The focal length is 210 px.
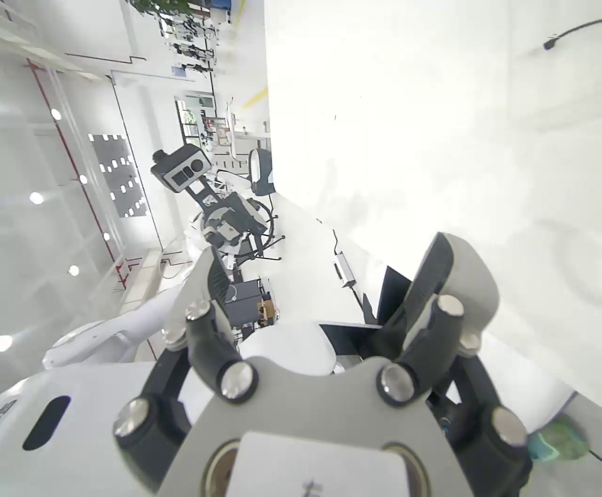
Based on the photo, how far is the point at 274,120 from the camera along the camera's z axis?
0.69m

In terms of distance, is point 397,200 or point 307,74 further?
point 307,74

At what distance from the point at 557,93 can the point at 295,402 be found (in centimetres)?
22.1

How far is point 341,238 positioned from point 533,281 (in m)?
1.58

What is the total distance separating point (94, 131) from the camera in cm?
500.8

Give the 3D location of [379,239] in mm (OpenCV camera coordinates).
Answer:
(88, 11, 306)

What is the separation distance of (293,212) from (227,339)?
107.74 inches

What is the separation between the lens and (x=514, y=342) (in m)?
0.17

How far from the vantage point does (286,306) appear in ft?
12.50

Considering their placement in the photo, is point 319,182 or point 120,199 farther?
point 120,199

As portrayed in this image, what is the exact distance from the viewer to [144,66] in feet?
16.28

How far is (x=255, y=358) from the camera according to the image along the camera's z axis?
0.07 metres

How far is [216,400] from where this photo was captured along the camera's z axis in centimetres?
5.6

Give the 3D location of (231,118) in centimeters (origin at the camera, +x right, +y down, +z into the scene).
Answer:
(-107.9, -139.3, 256.0)

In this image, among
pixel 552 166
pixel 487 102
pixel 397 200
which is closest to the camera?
pixel 552 166

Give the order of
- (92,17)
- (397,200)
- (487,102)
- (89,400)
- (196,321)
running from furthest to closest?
(92,17)
(89,400)
(397,200)
(487,102)
(196,321)

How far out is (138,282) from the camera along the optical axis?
537.6cm

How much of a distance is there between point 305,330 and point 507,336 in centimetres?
44.0

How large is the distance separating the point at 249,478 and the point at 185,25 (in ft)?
21.94

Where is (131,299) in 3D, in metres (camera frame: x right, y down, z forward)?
(-4.645, 1.661, 5.201)

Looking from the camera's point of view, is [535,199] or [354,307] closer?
[535,199]

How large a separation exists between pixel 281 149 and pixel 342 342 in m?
0.68

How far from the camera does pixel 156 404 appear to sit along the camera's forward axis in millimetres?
59
